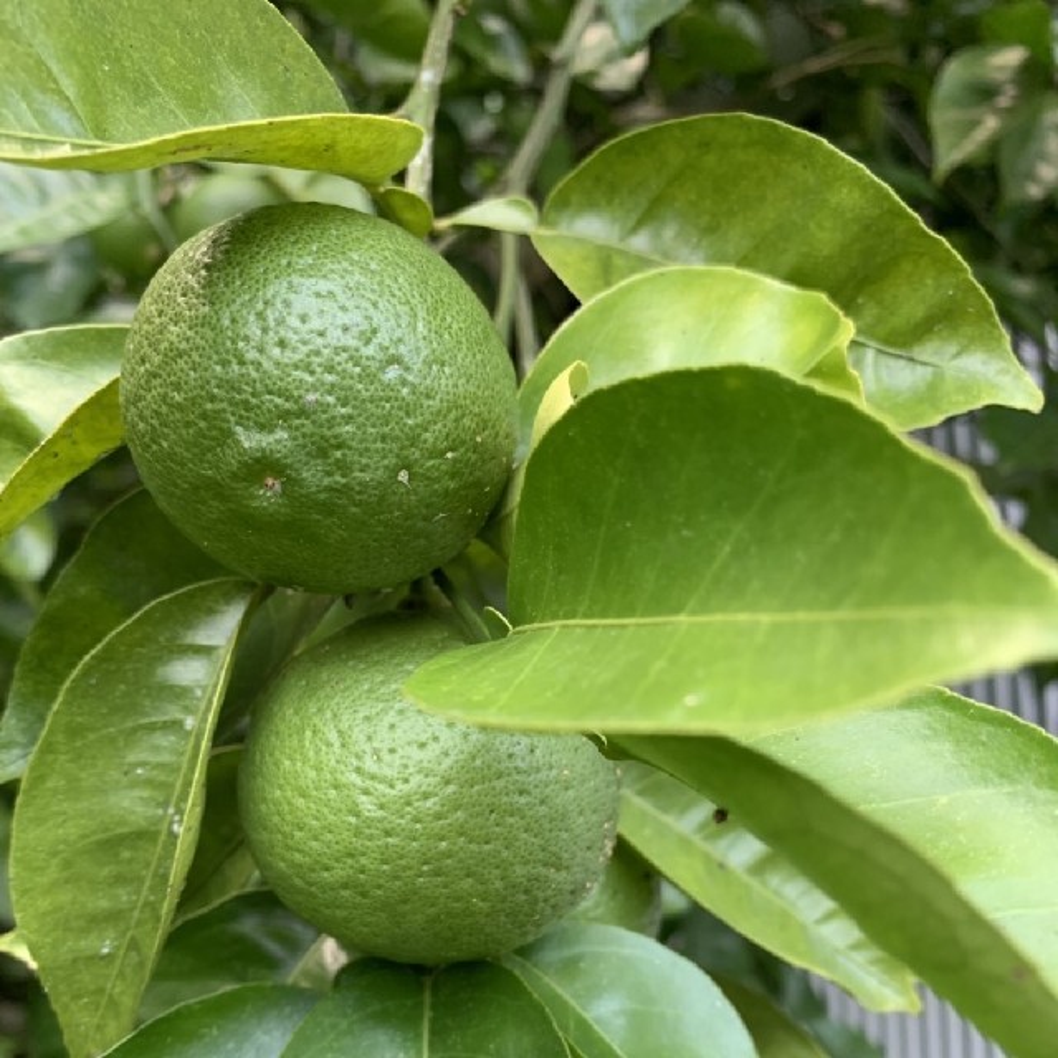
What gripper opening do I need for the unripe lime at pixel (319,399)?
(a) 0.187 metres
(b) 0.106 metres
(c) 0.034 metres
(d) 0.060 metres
(d)
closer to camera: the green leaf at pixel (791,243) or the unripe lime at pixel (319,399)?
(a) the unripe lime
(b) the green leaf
(a)
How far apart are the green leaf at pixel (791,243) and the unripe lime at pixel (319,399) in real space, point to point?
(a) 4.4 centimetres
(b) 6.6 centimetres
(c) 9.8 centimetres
(c)
